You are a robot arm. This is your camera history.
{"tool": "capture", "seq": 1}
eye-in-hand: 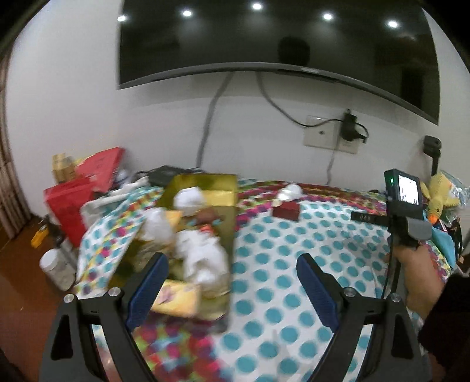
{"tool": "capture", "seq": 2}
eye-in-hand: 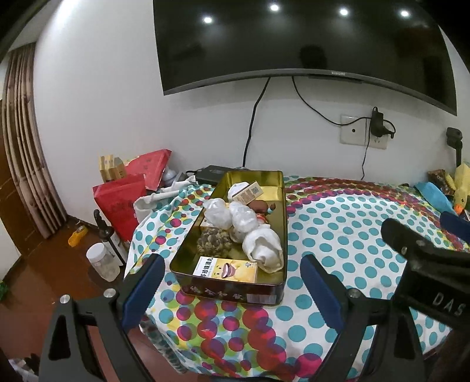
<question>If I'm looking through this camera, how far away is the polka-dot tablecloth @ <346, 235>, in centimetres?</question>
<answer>30 centimeters.</answer>
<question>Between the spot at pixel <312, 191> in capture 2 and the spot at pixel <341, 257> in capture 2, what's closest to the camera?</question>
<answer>The spot at pixel <341, 257> in capture 2.</answer>
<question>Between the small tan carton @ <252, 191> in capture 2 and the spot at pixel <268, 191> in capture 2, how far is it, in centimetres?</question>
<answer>12 centimeters.</answer>
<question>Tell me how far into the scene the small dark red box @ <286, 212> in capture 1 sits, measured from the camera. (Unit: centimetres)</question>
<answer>36 centimeters.</answer>
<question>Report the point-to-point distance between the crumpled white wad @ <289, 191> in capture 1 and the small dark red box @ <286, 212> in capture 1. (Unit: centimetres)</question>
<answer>7 centimeters.</answer>
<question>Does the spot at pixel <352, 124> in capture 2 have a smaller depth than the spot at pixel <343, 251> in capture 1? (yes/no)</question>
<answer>No.</answer>
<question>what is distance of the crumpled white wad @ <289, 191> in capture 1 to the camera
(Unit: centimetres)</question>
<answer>41 centimeters.</answer>
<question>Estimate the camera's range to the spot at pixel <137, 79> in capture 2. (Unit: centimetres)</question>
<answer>51 centimeters.</answer>
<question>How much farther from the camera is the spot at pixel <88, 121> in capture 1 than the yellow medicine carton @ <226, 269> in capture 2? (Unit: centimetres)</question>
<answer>26 centimeters.</answer>
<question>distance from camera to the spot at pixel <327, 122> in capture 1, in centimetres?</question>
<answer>41 centimeters.</answer>
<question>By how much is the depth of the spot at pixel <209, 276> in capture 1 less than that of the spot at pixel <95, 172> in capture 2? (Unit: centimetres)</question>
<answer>71 centimeters.</answer>
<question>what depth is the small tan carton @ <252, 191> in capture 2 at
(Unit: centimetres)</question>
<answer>36 centimeters.</answer>
